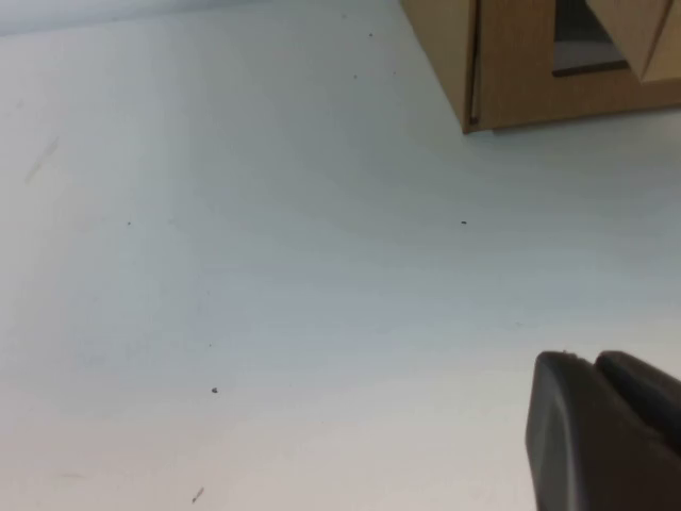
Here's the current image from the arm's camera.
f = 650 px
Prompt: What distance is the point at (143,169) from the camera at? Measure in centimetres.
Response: 48.0 centimetres

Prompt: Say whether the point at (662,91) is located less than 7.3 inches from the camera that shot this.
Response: no

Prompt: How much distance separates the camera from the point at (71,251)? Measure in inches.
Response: 16.2 inches

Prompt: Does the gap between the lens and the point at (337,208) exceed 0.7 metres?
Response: no

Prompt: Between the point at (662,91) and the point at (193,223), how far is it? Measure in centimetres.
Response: 32.9 centimetres

